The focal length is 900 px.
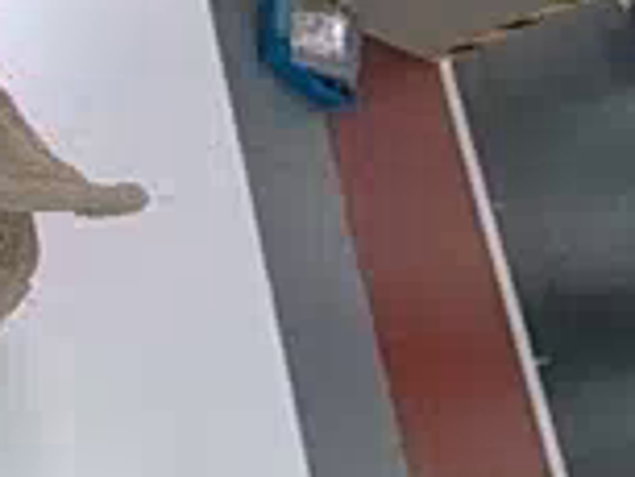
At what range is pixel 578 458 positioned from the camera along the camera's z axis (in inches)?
122.14

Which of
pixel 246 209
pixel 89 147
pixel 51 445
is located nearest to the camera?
pixel 51 445

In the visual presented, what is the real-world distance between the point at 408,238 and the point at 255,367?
7.028 feet

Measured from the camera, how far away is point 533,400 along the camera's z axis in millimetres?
2937

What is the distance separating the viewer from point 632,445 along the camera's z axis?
357.6cm

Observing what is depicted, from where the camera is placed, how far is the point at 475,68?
3.436 meters

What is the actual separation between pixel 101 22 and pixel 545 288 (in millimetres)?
3065

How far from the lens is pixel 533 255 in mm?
3344

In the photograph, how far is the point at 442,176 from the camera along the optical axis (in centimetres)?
287.7

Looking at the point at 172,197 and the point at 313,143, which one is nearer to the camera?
the point at 172,197

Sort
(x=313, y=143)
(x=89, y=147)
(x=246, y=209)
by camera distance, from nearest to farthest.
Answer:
(x=89, y=147) < (x=246, y=209) < (x=313, y=143)

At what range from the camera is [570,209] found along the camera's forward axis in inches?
151.92

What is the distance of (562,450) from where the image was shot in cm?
301.6

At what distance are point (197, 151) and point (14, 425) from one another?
18.5 centimetres

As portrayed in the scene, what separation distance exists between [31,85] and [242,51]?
177.5cm

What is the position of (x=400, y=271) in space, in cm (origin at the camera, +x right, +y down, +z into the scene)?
(20.6, 8.3, 246.2)

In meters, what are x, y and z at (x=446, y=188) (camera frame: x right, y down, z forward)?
(0.380, -0.158, 2.868)

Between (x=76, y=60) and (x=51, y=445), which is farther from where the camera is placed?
(x=76, y=60)

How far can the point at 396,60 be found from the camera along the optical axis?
2.861 metres

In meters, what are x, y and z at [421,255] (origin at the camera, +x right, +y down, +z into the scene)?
(0.275, 0.042, 2.601)

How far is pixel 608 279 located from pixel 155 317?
3735 mm

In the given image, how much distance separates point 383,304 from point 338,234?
23.1 centimetres
